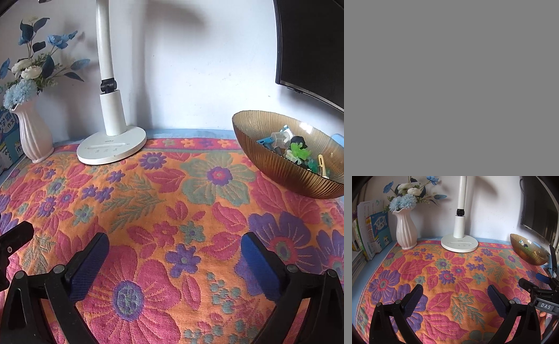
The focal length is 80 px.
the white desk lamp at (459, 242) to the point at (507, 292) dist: 24.5 cm
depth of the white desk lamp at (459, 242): 31.0 cm
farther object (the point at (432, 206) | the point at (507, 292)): the point at (432, 206)
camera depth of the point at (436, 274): 19.0 cm
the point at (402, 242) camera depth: 25.0 cm
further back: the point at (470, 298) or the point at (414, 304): the point at (470, 298)
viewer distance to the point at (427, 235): 40.4 cm
